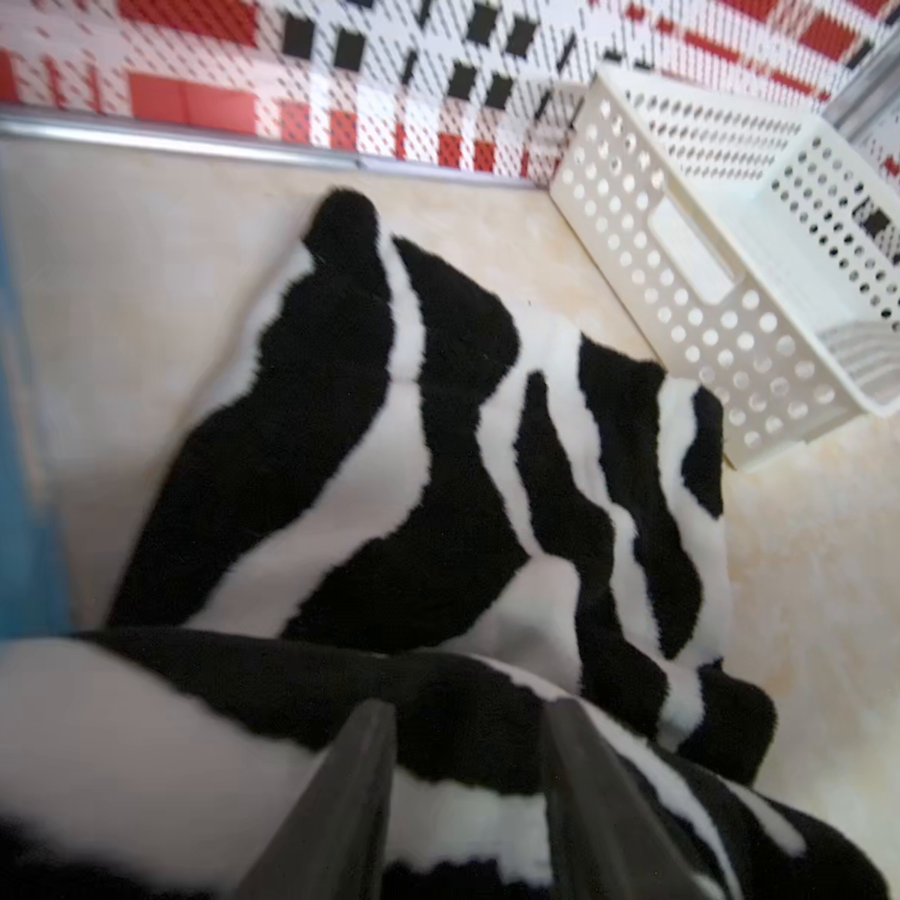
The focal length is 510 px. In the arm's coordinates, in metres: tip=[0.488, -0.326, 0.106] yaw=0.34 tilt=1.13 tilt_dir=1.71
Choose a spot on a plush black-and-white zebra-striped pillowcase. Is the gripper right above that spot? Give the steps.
Plush black-and-white zebra-striped pillowcase: at (441, 476)
Where the gripper would land: (366, 765)
Error right in the image ≈ 0.022 m
Error up in the image ≈ 0.100 m
Image right, in the arm's axes = (cos(yaw), sin(yaw)) = (cos(0.34), sin(0.34)) = (0.943, 0.333)
Image up, in the arm's axes = (-sin(yaw), cos(yaw)) = (-0.333, 0.943)
Move = error right × image right + error up × image up = 0.022 × (0.943, 0.333) + 0.100 × (-0.333, 0.943) = (-0.013, 0.102) m
Goal = tip + move = (0.488, -0.326) + (-0.013, 0.102) = (0.475, -0.224) m
Length of the move = √((-0.013)² + 0.102²) = 0.103 m
Lined up (within 0.02 m)? 0.103 ≥ 0.02, so no
